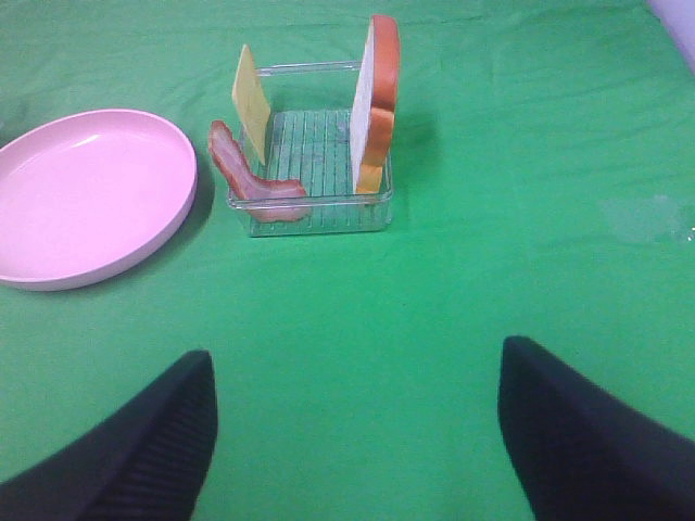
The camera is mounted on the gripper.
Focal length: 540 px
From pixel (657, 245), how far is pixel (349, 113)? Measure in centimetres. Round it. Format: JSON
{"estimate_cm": 31}
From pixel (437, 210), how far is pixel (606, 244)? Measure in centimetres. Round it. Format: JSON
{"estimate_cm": 14}
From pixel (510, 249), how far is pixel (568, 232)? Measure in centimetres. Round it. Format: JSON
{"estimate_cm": 5}
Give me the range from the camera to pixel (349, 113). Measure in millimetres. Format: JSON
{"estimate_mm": 559}
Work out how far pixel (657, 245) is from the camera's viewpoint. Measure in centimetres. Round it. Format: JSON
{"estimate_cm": 43}
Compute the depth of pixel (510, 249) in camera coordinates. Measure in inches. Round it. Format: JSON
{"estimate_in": 17}
